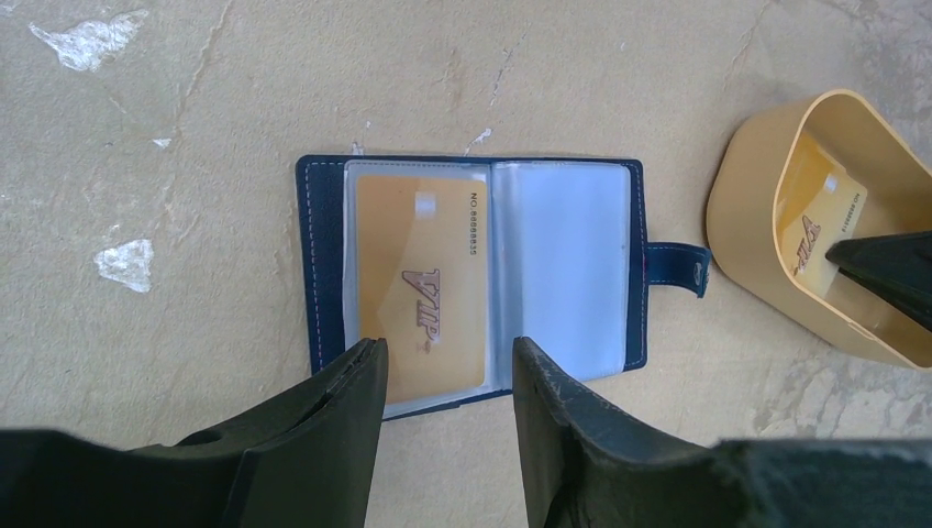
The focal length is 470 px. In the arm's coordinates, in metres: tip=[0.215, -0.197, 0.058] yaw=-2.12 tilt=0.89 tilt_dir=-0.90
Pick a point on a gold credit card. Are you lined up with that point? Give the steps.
Gold credit card: at (422, 239)
Where the gripper would land, going straight down: (415, 332)
Offset right in the image: about 0.003 m
Offset up in the image: about 0.036 m
Image right, in the arm's axes = (cos(yaw), sin(yaw)) = (cos(-2.12), sin(-2.12)) = (-0.522, -0.853)
Image up, in the arm's axes = (-sin(yaw), cos(yaw)) = (0.853, -0.522)
Move = offset right * image right + offset up * image up = 0.003 * (-0.522, -0.853) + 0.036 * (0.853, -0.522) = (0.029, -0.021) m
Goal = tip + move = (0.215, -0.197) + (0.029, -0.021) = (0.244, -0.218) m
Distance to move = sqrt(0.029^2 + (-0.021)^2) = 0.036 m
Lined up (within 0.02 m)? 0.036 >= 0.02, so no
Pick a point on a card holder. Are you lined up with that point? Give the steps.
Card holder: at (570, 266)
Where the gripper would land, going straight down: (415, 332)
Offset right in the image: about 0.070 m
Offset up in the image: about 0.025 m
Image right, in the arm's axes = (cos(yaw), sin(yaw)) = (cos(-2.12), sin(-2.12)) = (-0.522, -0.853)
Image up, in the arm's axes = (-sin(yaw), cos(yaw)) = (0.853, -0.522)
Move = offset right * image right + offset up * image up = 0.070 * (-0.522, -0.853) + 0.025 * (0.853, -0.522) = (-0.015, -0.073) m
Goal = tip + move = (0.215, -0.197) + (-0.015, -0.073) = (0.200, -0.270) m
Distance to move = sqrt((-0.015)^2 + (-0.073)^2) = 0.075 m
Lined up (within 0.02 m)? 0.075 >= 0.02, so no
